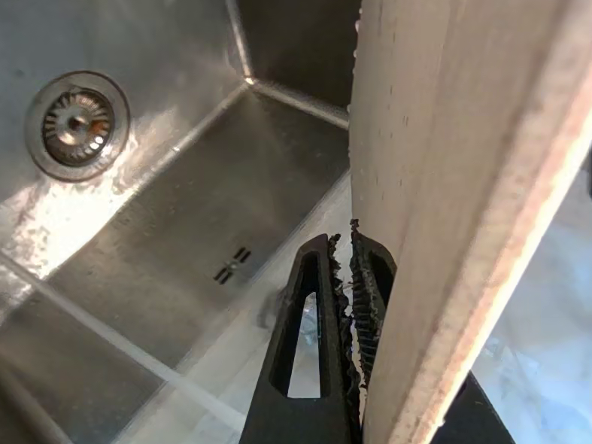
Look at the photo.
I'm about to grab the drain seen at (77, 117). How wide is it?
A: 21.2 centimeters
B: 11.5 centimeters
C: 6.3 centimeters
B

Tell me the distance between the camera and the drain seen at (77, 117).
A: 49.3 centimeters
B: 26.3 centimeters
A

